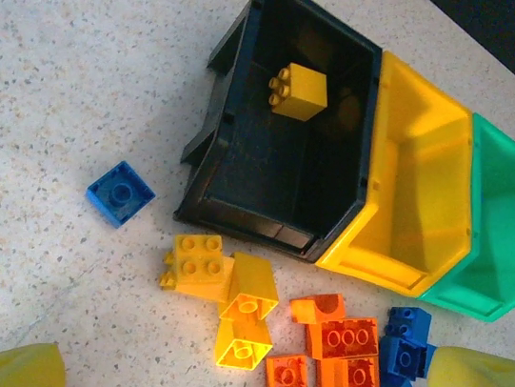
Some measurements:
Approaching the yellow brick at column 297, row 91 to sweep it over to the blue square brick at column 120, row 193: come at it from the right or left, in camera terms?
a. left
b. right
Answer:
b.
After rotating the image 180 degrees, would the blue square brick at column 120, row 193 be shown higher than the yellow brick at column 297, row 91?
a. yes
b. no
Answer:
a.
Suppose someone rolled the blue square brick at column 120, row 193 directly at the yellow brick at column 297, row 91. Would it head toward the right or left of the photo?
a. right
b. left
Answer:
a.
